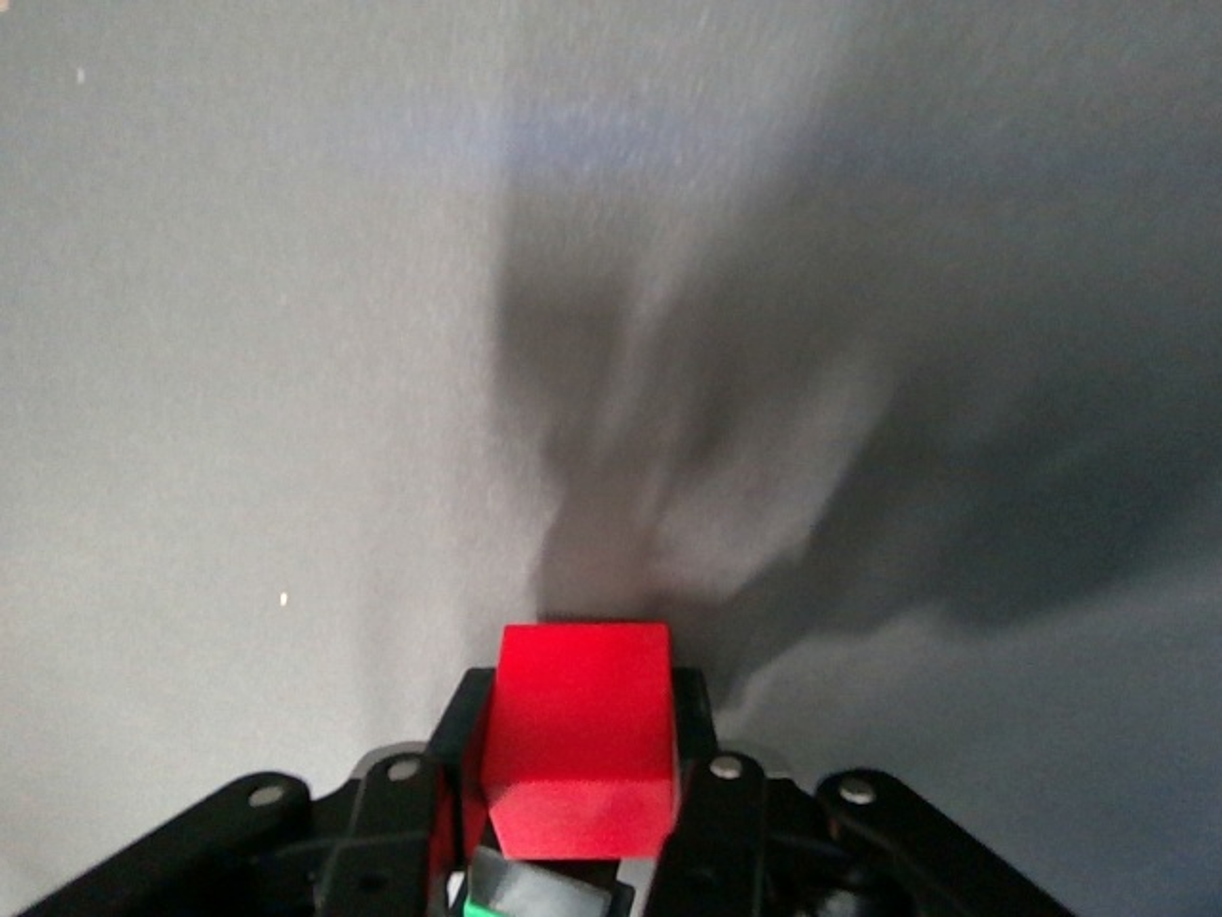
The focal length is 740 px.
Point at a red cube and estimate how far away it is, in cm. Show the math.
Location: (585, 738)
Edges: (579, 623), (579, 858)
Span in the image = 858 − 623 = 235 px
Physical span ≈ 4.4 cm
Distance = focal length × physical span ÷ span in the image = 740 × 4.4 ÷ 235 = 13.9 cm
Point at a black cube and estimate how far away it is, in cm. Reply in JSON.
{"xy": [552, 887], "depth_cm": 15.1}
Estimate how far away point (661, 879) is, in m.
0.09
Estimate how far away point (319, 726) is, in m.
0.21
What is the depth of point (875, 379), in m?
0.11
